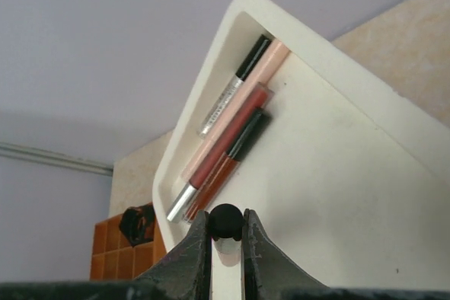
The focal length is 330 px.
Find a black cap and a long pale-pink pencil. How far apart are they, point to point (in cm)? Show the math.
Black cap: pixel (259, 120), depth ≈ 21.9 cm
Long pale-pink pencil: pixel (272, 59), depth ≈ 22.3 cm
Offset in the image plane ≈ 4.3 cm
Depth offset = 22.3 − 21.9 = 0.4 cm
Total distance = √(offset in the image plane² + depth offset²) = √(4.3² + 0.4²) = 4.3 cm
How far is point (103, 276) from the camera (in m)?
0.831
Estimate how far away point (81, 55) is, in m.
0.550
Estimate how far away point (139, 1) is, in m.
0.444
